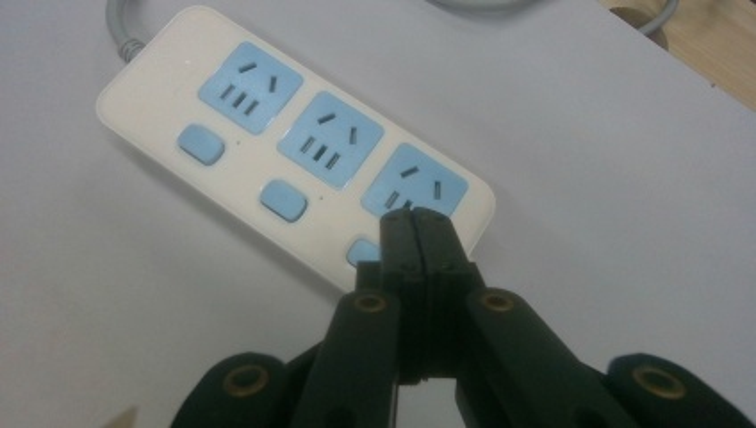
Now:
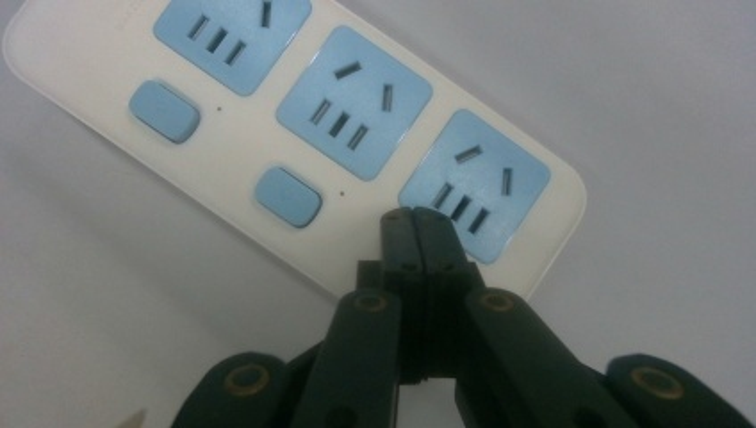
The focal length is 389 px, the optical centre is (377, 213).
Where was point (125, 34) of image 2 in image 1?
[178, 96]
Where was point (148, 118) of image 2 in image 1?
[189, 148]
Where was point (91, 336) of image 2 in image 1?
[121, 321]
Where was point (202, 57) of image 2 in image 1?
[229, 110]
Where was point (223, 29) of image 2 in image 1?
[244, 93]
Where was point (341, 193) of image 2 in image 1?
[320, 198]
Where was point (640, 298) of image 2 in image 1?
[557, 290]
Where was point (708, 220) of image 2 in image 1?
[602, 229]
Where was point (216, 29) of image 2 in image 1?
[239, 93]
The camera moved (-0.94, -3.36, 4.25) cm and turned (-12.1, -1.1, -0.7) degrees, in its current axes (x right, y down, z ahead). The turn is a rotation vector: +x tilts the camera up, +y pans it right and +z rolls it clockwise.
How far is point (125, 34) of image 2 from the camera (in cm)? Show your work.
Match in image 1: (178, 96)
Lens distortion: small
Without the rotation = (178, 96) rotated by (12.1, 1.1, 0.7) degrees = (171, -2)
Disparity in x = 171 - 125 = 46 px
Pixels from centre = 171 - 377 = -206 px
Depth = (focal length * move right - pixels from centre * move ahead) / disparity = (389 * (-0.94) - (-206) * 4.25) / 46 = (-365.66 - (-875.5)) / 46 = 509.84 / 46 = 11.1 cm
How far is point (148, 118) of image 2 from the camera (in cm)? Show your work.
Match in image 1: (189, 148)
Lens distortion: small
Without the rotation = (189, 148) rotated by (12.1, 1.1, 0.7) degrees = (188, 58)
Disparity in y = 58 - 118 = -60 px
Pixels from centre = 58 - 213 = -155 px
Depth = (focal length * move down - pixels from centre * move ahead) / disparity = (389 * (-3.36) - (-155) * 4.25) / (-60) = (-1307.04 - (-658.75)) / (-60) = -648.29 / (-60) = 10.8 cm
